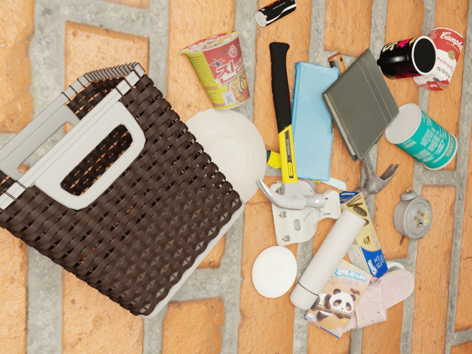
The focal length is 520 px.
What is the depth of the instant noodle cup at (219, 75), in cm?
90.7
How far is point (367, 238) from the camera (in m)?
1.128
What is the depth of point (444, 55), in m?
1.188
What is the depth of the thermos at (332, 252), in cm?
107.5
